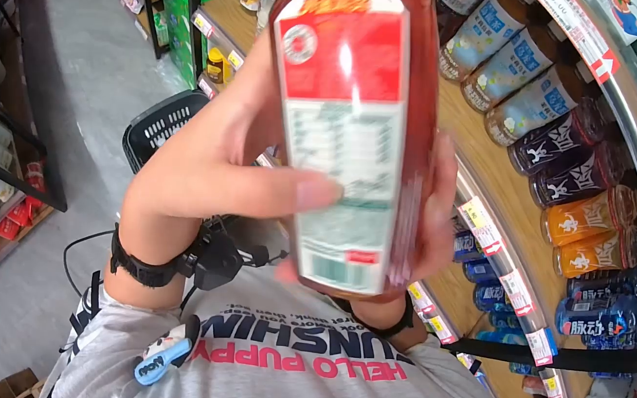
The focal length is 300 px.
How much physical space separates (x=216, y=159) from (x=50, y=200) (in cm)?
158.0

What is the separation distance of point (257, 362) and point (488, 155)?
428 mm

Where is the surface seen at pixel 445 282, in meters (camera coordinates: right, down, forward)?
(0.319, 0.203, 0.678)

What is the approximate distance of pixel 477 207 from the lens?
39.2 cm

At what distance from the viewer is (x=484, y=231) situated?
396mm

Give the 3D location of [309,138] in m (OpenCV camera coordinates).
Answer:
(-0.003, -0.021, 0.101)

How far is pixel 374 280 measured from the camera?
119 millimetres

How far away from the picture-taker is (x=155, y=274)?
0.194m

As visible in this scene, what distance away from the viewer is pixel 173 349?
14.1 centimetres

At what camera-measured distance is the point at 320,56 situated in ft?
0.282

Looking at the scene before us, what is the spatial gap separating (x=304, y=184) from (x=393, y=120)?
0.117 ft

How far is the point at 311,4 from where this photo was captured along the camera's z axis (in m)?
0.079

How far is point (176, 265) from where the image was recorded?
0.208m

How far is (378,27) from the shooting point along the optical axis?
0.076 m

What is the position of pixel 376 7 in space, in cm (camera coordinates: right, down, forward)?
(1.8, -5.6, 7.3)
